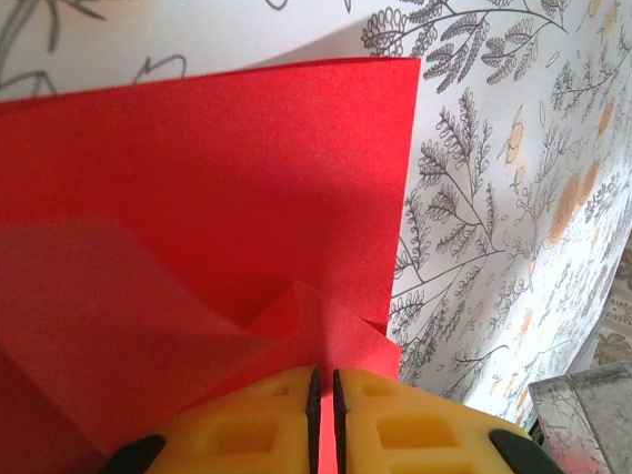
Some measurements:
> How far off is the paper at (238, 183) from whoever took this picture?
6.3 cm
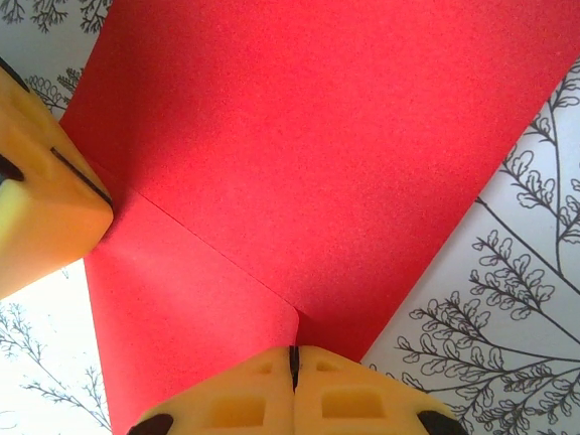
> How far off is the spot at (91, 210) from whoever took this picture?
8.8 cm
